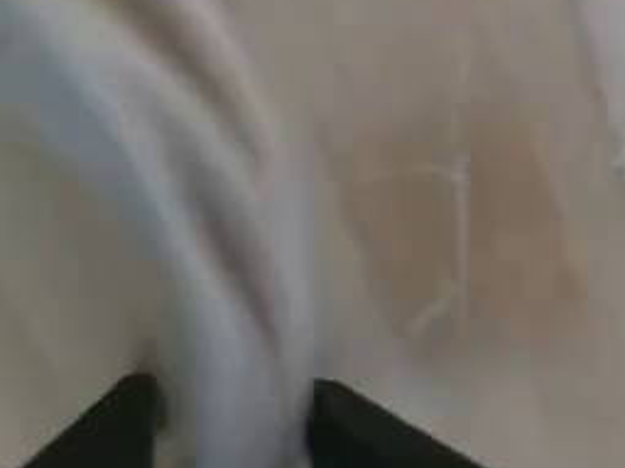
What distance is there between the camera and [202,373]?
0.102m

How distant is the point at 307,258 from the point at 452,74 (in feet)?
0.094

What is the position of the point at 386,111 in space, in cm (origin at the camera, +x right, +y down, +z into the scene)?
(0.8, -1.5, 10.3)

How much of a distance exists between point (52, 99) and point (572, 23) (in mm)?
64

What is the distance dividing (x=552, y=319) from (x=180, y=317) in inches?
2.03

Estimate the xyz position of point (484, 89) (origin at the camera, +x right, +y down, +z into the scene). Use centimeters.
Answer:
(2.1, -1.8, 10.7)

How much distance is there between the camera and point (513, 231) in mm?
113

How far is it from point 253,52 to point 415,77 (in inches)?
0.82

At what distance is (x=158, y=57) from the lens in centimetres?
9.3

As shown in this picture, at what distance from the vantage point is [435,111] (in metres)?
0.106

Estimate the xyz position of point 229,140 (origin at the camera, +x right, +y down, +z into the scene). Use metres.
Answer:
(-0.010, -0.011, 0.097)

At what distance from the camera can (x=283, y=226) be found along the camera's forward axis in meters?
0.101

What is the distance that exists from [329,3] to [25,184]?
4.2 centimetres

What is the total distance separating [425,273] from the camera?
11.0cm

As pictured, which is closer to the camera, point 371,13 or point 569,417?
point 371,13

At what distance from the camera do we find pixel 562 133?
0.110m

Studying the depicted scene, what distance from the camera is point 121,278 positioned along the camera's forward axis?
10.0 cm

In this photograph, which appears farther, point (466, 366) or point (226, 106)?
point (466, 366)

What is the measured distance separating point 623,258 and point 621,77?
24mm

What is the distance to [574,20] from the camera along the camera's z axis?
0.107 m

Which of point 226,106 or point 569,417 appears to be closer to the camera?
point 226,106
